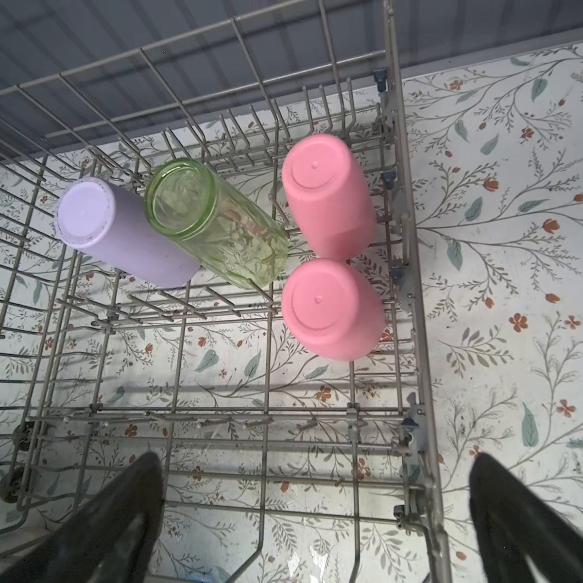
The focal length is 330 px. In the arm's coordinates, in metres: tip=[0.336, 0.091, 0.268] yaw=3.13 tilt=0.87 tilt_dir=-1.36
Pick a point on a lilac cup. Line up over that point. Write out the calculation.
Lilac cup: at (101, 225)
Where the gripper would land: (379, 435)
Offset right in the image ≈ -0.205 m
Offset up in the image ≈ 0.157 m
Image right, in the arm's axes = (cos(yaw), sin(yaw)) = (cos(3.13), sin(3.13)) = (-1.000, 0.012)
Image up, in the arm's axes = (-sin(yaw), cos(yaw)) = (-0.012, -1.000)
Move = offset right * image right + offset up * image up = -0.205 * (-1.000, 0.012) + 0.157 * (-0.012, -1.000) = (0.203, -0.159) m
Target = tip + move = (0.336, 0.091) + (0.203, -0.159) = (0.539, -0.068) m
Length of the move = sqrt(0.203^2 + (-0.159)^2) = 0.258 m
Lined up before the move (within 0.02 m)? 0.258 >= 0.02, so no
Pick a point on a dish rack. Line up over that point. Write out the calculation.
Dish rack: at (257, 428)
Where the gripper would land: (379, 435)
Offset right in the image ≈ -0.132 m
Offset up in the image ≈ 0.006 m
Image right, in the arm's axes = (cos(yaw), sin(yaw)) = (cos(3.13), sin(3.13)) = (-1.000, 0.012)
Image up, in the arm's axes = (-sin(yaw), cos(yaw)) = (-0.012, -1.000)
Move = offset right * image right + offset up * image up = -0.132 * (-1.000, 0.012) + 0.006 * (-0.012, -1.000) = (0.132, -0.008) m
Target = tip + move = (0.336, 0.091) + (0.132, -0.008) = (0.468, 0.083) m
Length of the move = sqrt(0.132^2 + (-0.008)^2) = 0.132 m
Lined up before the move (within 0.02 m)? 0.132 >= 0.02, so no
